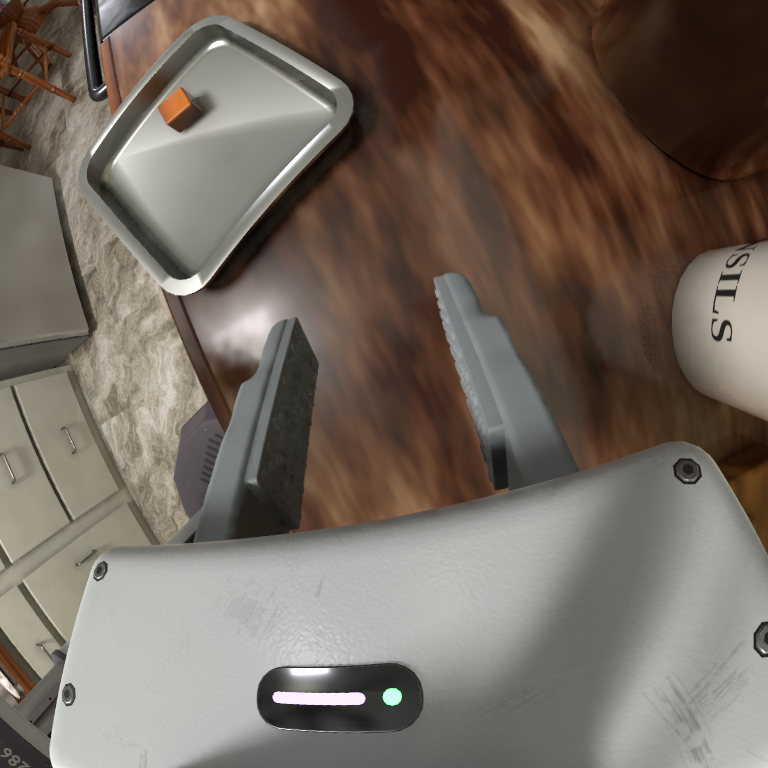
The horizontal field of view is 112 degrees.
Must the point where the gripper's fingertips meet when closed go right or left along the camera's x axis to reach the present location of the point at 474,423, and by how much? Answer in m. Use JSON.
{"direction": "right", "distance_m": 0.028}

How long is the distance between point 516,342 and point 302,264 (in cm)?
14.5

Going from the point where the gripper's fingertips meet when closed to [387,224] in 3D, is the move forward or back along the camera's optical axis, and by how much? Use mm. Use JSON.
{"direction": "forward", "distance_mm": 87}

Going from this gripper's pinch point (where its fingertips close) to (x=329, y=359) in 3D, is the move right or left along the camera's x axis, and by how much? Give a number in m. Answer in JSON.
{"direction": "left", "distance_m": 0.031}

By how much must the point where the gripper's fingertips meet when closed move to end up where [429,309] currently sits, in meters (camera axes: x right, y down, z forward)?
(0.033, -0.018, 0.095)

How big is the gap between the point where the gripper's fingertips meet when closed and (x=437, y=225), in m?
0.116

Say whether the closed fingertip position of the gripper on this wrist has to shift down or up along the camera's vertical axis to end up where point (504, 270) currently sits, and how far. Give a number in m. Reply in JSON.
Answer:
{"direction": "up", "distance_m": 0.043}

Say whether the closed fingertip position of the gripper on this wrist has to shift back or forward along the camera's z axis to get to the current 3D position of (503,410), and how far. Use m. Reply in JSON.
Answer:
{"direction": "back", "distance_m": 0.070}

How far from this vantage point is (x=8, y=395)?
0.912 meters

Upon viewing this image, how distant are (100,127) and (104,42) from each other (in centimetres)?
145.0

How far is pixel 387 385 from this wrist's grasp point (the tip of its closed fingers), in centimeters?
11.1

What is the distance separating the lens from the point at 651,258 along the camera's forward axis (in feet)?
0.711

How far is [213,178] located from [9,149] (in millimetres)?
2346

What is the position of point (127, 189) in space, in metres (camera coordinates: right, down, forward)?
(-0.202, -0.153, 0.236)

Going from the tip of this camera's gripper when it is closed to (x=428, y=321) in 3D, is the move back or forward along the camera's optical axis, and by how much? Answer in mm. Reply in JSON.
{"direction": "forward", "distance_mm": 96}

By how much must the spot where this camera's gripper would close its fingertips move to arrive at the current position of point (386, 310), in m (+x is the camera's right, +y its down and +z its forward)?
(0.006, -0.018, 0.097)

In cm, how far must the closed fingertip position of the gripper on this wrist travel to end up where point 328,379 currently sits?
11.6

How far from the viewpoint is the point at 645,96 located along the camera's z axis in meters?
0.161

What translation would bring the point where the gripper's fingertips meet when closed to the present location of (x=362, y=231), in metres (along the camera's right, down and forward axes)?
(-0.009, -0.068, 0.089)

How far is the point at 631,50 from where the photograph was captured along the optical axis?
14.3cm
